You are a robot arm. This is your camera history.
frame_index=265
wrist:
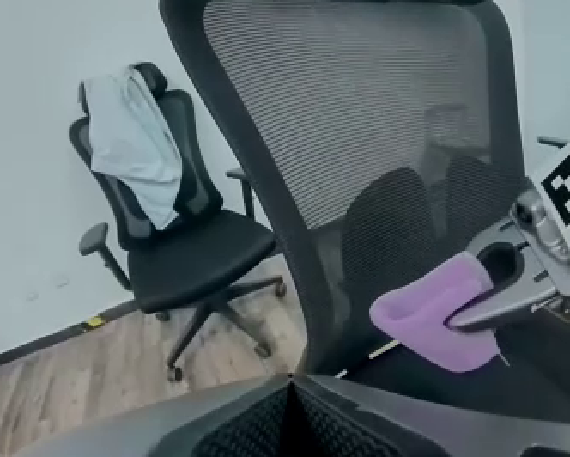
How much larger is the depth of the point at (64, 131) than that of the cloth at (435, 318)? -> 27.2 inches
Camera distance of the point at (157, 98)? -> 37.8 inches
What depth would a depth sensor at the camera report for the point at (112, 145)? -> 33.3 inches
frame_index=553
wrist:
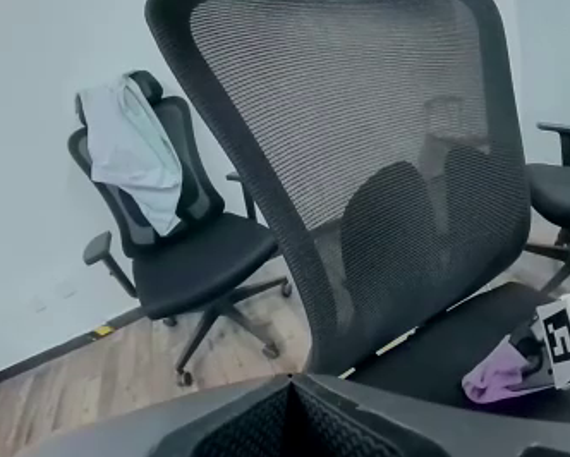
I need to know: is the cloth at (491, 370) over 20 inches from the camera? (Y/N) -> N
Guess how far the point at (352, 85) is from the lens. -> 10.5 inches
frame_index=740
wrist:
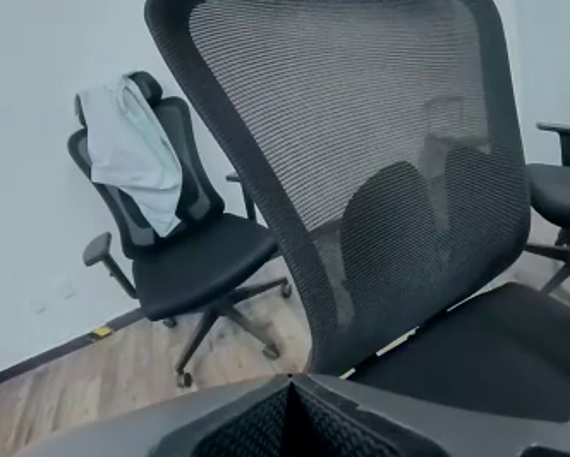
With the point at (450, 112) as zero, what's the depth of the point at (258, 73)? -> -2.6 inches
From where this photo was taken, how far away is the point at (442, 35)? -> 11.4 inches
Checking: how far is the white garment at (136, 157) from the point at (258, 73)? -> 34.1 inches
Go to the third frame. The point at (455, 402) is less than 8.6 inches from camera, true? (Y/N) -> N
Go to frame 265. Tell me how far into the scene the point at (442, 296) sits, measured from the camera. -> 8.1 inches
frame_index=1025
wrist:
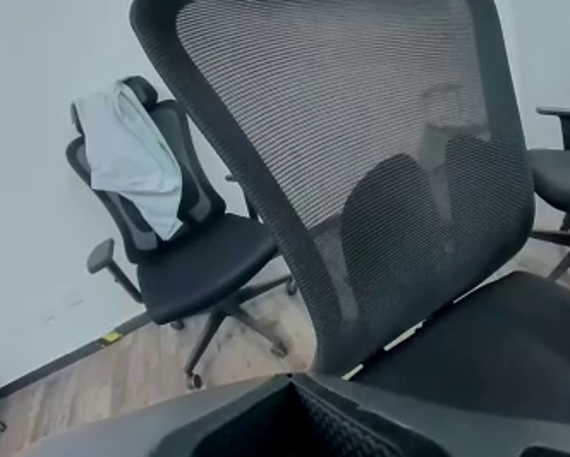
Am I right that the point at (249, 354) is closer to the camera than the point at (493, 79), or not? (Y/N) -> N
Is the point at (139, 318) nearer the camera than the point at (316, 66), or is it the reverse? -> the point at (316, 66)
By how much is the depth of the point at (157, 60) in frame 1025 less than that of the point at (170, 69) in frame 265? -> 31.1 inches
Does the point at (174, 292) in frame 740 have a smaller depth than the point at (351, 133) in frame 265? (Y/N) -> N
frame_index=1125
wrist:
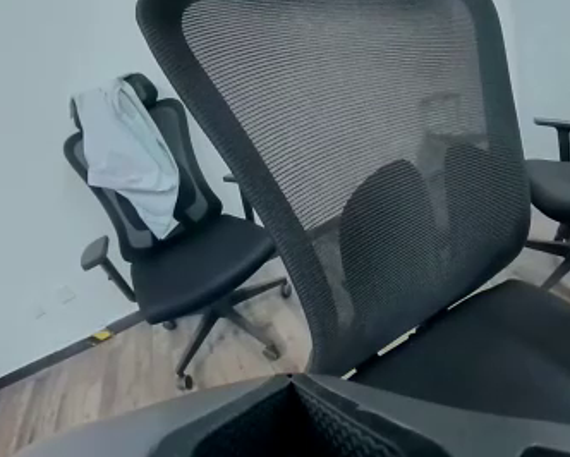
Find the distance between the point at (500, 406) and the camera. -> 9.8 inches
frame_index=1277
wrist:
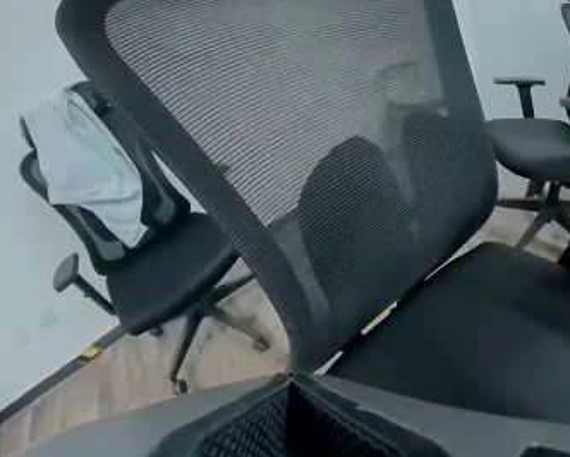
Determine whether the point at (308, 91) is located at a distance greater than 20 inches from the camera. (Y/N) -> N
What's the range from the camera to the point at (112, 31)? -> 7.0 inches
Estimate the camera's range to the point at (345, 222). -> 11.3 inches
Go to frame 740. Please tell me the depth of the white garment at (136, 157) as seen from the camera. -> 35.6 inches
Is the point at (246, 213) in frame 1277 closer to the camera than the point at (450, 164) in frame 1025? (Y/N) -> Y
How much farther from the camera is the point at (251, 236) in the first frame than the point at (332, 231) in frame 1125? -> 24.7 inches
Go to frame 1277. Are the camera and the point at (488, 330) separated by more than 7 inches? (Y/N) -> Y
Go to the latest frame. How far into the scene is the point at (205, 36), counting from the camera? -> 8.4 inches
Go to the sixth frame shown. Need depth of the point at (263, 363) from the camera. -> 34.8 inches
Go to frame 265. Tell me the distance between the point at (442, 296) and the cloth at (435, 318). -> 0.9 inches
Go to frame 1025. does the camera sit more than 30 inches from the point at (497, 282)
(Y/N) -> N
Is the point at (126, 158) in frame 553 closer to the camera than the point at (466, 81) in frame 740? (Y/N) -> N
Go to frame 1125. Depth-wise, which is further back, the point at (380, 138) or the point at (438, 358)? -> the point at (438, 358)
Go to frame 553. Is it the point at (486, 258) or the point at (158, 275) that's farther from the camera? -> the point at (158, 275)
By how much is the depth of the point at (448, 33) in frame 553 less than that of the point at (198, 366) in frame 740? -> 26.2 inches
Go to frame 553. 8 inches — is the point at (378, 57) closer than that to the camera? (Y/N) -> N
